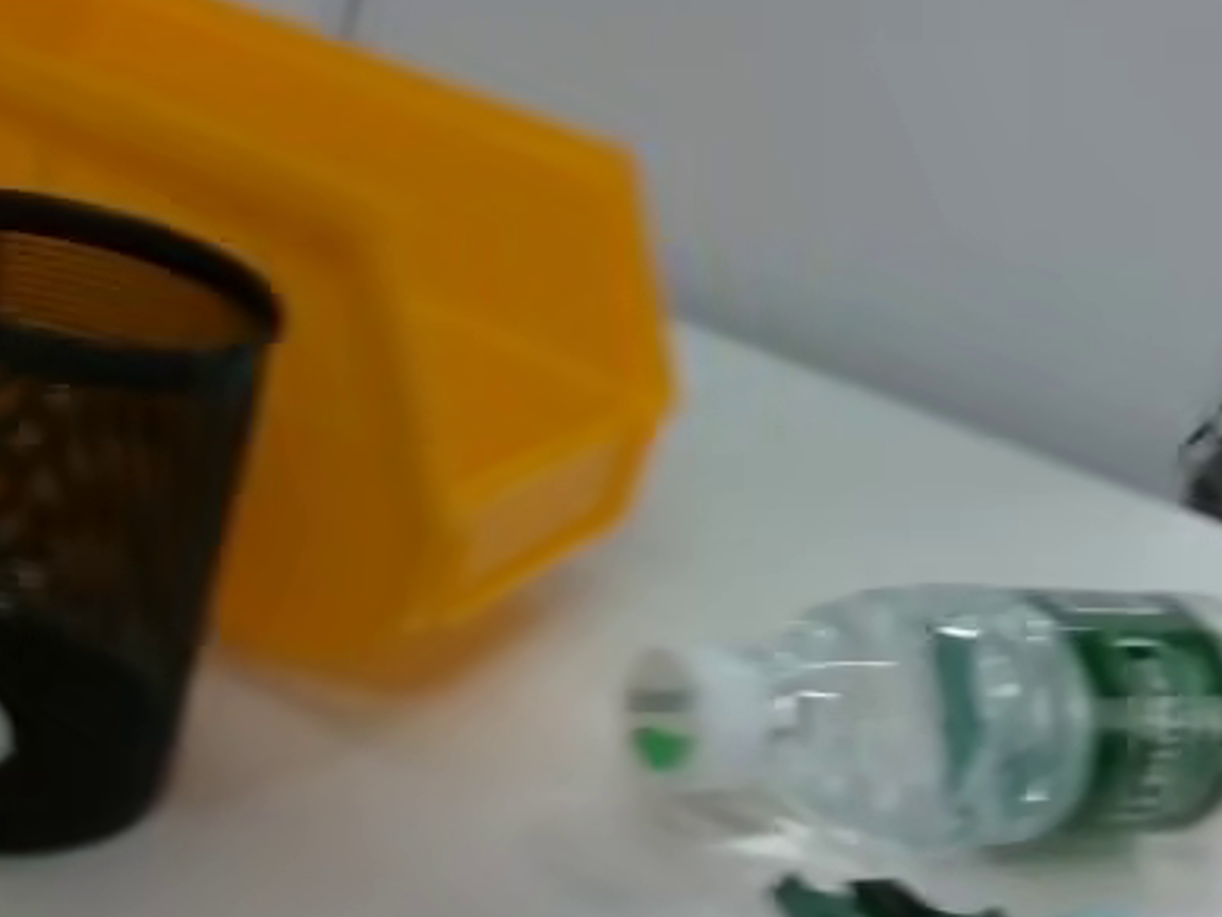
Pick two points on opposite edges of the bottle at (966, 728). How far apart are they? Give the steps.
True size ≈ 5.9 cm
Edges: (966, 587), (966, 846)
Size in the image = 846 - 587 = 259 px
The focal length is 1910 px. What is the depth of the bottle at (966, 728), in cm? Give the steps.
Depth = focal length * true size / size in the image = 1910 * 5.9 / 259 = 43.5 cm
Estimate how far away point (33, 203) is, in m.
0.388
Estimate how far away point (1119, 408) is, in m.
0.804
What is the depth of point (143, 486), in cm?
33.9
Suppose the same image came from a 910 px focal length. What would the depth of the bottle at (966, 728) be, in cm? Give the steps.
Depth = focal length * true size / size in the image = 910 * 5.9 / 259 = 20.7 cm
